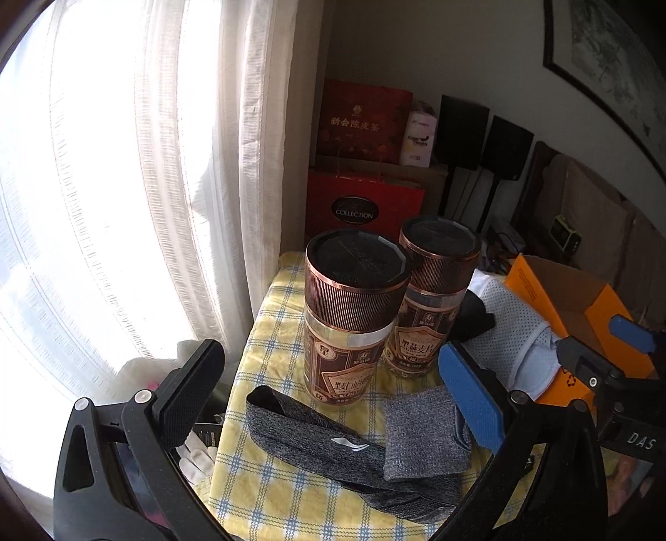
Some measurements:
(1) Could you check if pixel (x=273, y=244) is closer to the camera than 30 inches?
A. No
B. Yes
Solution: B
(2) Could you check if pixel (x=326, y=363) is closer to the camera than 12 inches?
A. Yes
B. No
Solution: A
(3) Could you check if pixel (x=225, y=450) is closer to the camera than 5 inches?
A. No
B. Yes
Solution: A
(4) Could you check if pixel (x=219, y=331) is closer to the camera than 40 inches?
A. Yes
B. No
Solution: A
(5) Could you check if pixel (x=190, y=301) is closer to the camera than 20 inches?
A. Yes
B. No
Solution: A
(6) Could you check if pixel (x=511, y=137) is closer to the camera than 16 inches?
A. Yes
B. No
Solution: B
